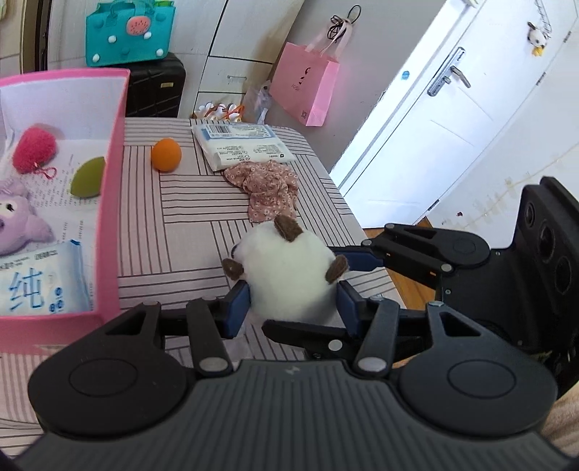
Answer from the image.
what depth is the white plush toy located at (289, 275) at
Tell me briefly.
The white plush toy located at (289, 275) sits about 5.9 inches away.
is the table located at (188, 232) closer than 5 inches to the camera
no
What depth would a depth sensor at the camera report for the pink paper bag located at (305, 88)? Tell me briefly.
Roughly 35.8 inches from the viewpoint.
Any idea how far the white plush toy located at (289, 275) is from the table located at (188, 232)? Tell me briefly.
Straight line: 6.9 inches.
Say the depth of the spot at pixel (351, 338). Tell me briefly.
I'd say 4.9 inches.
Checking: how far is the spot at pixel (72, 227) from my camera right now? Tell me briefly.
Depth: 8.4 inches.
